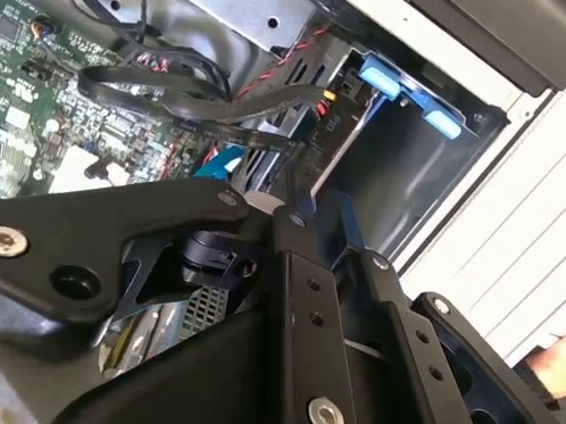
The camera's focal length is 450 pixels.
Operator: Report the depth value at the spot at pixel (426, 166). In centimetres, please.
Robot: 22.2
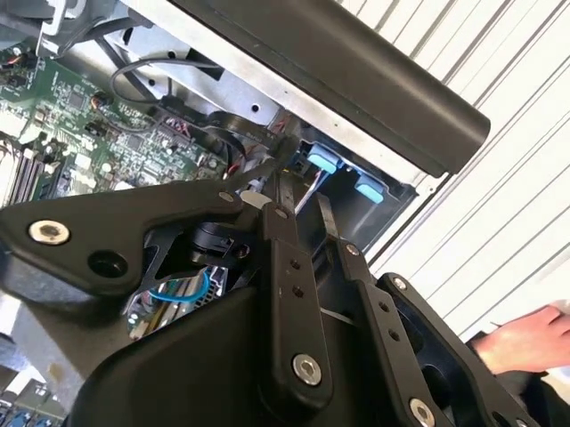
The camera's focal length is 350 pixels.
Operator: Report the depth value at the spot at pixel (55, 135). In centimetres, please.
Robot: 33.0
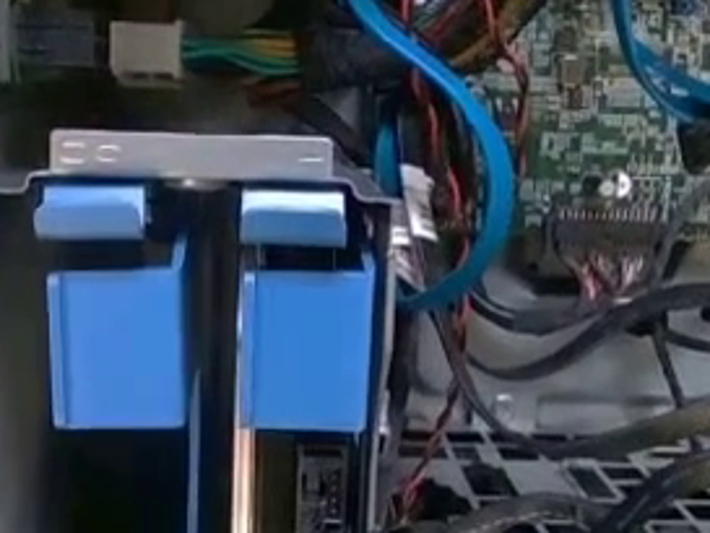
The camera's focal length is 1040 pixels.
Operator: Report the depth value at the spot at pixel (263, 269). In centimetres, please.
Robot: 16.4
